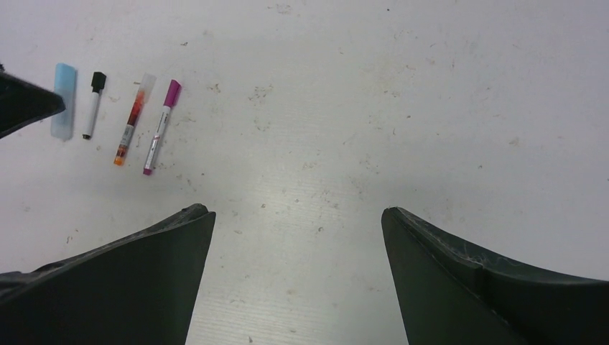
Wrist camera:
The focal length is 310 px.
Q: Distance from camera to the magenta-capped pen at column 161, row 126: does it exceed 800 millimeters? Reply YES or NO.
A: NO
Q: Need the closer of pixel column 321, row 205 and pixel column 37, row 42 to the camera.
A: pixel column 321, row 205
Q: Straight-line distance, the magenta-capped pen at column 161, row 126 to pixel column 321, row 205?
A: 252 millimeters
Q: please estimate depth for pixel column 238, row 43
A: 463 millimeters
Q: Which is farther from the spot the photo was taken from, pixel column 34, row 104 or pixel column 339, row 67?
A: pixel column 339, row 67
Q: Give me the direct distance from pixel column 225, row 164 to pixel column 34, row 104.
A: 222 millimeters
Q: Estimate how far from the lens pixel column 18, row 132 is.
A: 465 millimeters
Q: From this vantage point, how far off is pixel column 225, row 164?
A: 416 millimeters
